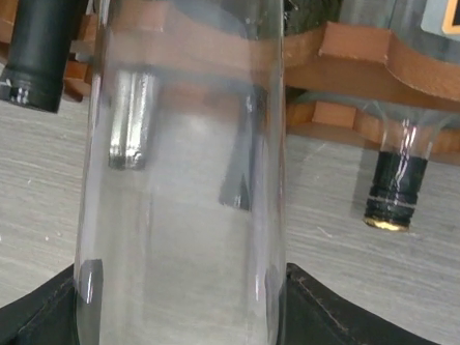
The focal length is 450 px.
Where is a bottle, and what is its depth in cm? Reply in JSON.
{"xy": [35, 36], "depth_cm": 20.9}
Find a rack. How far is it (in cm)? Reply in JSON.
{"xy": [352, 60], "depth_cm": 18.0}
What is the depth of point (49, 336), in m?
0.099
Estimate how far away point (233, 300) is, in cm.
10.8
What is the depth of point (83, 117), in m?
0.370
